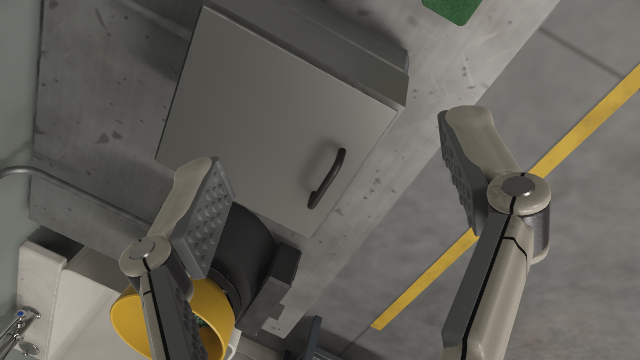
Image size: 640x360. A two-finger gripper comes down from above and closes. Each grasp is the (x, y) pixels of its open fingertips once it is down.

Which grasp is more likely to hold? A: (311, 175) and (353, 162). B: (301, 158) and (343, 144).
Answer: A

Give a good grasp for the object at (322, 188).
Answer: [[316, 169], [339, 181]]

